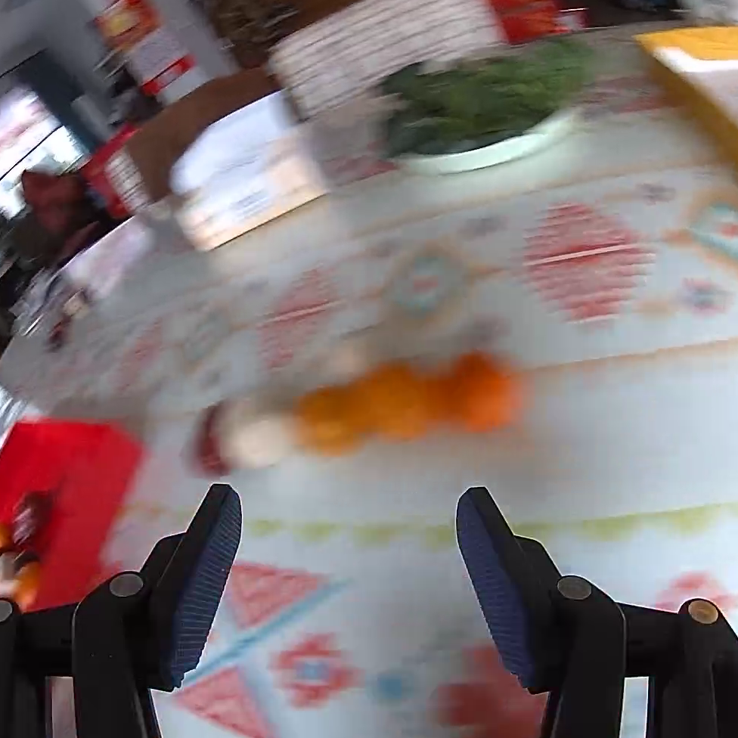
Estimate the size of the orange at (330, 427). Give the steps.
Actual size ≈ 3.0 cm
Edge pixels: (321, 388), (337, 454)
Size in pixels = √((337 - 321)² + (454 - 388)²) = 68 px
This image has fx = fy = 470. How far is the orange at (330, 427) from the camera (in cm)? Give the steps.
Depth = focal length × actual size / size in pixels = 470 × 3.0 / 68 = 20.7 cm
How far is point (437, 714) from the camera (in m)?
0.127
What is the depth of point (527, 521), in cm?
15.7
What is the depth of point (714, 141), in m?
0.209
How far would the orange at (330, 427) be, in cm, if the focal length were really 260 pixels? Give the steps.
Depth = focal length × actual size / size in pixels = 260 × 3.0 / 68 = 11.5 cm
